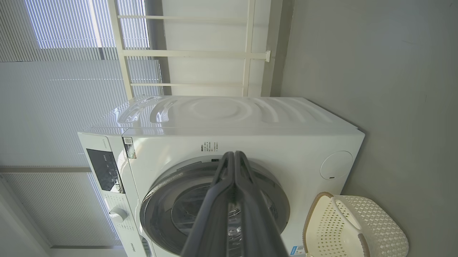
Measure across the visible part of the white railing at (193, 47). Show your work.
Real size ≈ 77.9 cm
Endpoints: (116, 49), (251, 46)
Apparent size = sqrt((251 - 116)^2 + (49 - 46)^2) = 135 px
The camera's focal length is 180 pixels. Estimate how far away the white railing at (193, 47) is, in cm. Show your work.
Distance = focal length * real size / apparent size = 180 * 77.9 / 135 = 103.9 cm
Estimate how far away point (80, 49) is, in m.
1.100
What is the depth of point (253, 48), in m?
1.141
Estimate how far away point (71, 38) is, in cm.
106.8
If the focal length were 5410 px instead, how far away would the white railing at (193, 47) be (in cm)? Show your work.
Distance = focal length * real size / apparent size = 5410 * 77.9 / 135 = 3121.8 cm
